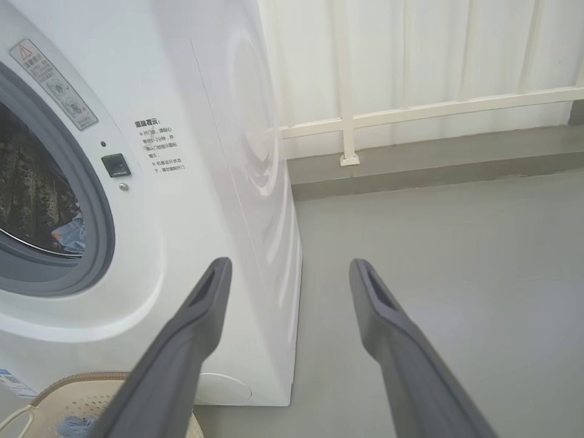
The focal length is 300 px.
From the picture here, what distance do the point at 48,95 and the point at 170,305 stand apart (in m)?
0.240

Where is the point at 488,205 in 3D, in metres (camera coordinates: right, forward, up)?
(0.518, 0.790, 0.034)

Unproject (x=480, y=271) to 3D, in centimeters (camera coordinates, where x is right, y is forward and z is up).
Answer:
(39.5, 62.7, -11.0)

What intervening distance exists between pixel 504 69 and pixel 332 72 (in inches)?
19.08

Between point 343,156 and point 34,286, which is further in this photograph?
point 343,156

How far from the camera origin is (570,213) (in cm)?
71.0

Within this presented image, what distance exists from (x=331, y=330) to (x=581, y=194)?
74.4 centimetres

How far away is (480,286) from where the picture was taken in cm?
59.7

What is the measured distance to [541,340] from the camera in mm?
487

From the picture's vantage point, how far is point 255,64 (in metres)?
0.425

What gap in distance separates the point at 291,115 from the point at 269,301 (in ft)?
2.256

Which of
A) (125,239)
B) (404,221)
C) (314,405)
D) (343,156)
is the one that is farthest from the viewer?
(343,156)

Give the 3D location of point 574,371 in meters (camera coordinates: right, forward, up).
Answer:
(0.426, 0.437, -0.230)

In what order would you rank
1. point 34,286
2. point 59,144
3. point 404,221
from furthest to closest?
1. point 404,221
2. point 34,286
3. point 59,144

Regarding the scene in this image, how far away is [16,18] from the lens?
0.202 meters

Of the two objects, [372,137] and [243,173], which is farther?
[372,137]

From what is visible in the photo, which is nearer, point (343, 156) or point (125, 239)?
point (125, 239)

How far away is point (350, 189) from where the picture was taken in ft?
3.105

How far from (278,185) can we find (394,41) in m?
0.595

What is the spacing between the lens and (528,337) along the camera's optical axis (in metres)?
0.496

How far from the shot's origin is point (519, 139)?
931 mm

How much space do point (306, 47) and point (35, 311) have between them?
2.769ft

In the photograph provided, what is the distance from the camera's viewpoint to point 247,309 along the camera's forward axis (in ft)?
1.088
